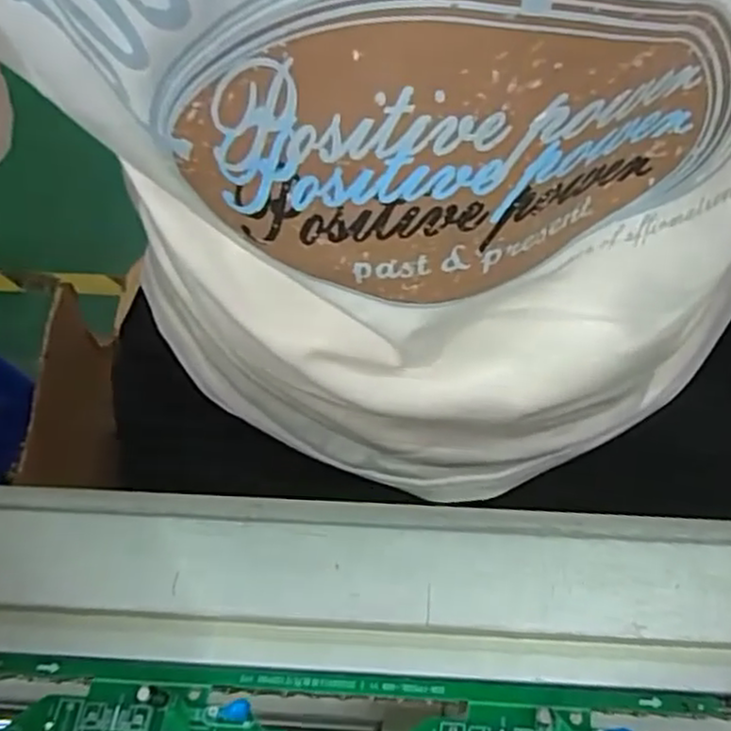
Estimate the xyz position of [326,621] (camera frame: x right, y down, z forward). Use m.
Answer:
(-0.009, 0.072, 0.197)

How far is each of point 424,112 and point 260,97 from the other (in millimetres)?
44

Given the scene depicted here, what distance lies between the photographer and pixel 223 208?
0.751ft

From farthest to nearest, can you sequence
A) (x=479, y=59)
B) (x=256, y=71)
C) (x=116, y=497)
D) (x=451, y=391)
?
(x=451, y=391)
(x=116, y=497)
(x=256, y=71)
(x=479, y=59)

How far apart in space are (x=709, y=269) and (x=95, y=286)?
1178mm

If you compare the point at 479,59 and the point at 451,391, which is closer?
the point at 479,59

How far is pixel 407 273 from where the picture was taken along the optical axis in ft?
0.747

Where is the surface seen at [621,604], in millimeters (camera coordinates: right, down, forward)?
(72, 67, 185)

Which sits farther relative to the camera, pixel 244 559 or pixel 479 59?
pixel 244 559

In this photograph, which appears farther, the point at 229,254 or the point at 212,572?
the point at 229,254

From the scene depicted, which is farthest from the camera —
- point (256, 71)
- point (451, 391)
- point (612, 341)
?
point (451, 391)

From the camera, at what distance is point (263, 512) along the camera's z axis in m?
0.216

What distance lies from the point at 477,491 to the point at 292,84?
0.247 meters

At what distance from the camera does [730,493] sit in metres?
0.444

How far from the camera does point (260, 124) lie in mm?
202

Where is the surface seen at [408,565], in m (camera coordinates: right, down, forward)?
(0.014, 0.057, 0.199)

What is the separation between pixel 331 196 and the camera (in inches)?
8.36

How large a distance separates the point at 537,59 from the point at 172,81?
9.5 cm

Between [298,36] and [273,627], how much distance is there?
15.7cm

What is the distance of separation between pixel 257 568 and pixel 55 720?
6.6cm

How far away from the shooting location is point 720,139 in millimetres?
199

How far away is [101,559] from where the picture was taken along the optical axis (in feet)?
0.701

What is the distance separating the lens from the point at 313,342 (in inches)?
11.12
